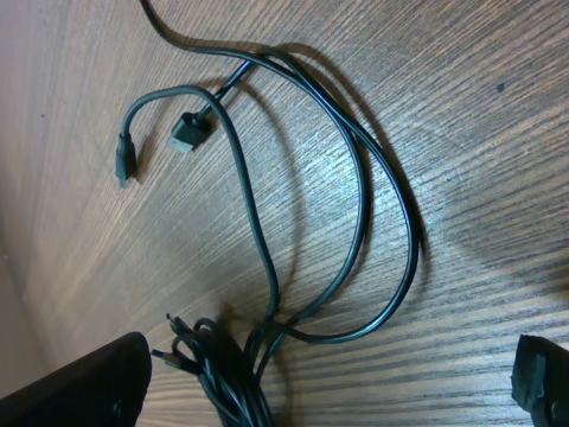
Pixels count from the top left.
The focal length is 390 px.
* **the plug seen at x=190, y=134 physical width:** 17 mm
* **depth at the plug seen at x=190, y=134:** 200 mm
